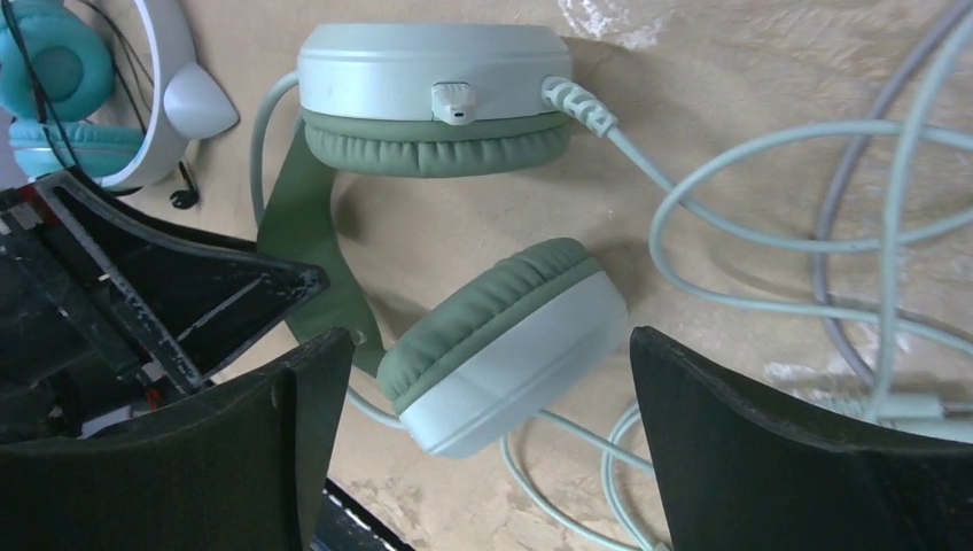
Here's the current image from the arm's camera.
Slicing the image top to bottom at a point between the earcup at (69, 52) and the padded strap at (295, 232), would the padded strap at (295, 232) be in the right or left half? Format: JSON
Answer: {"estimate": "right"}
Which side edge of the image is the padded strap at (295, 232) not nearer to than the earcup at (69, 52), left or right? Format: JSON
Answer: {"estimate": "left"}
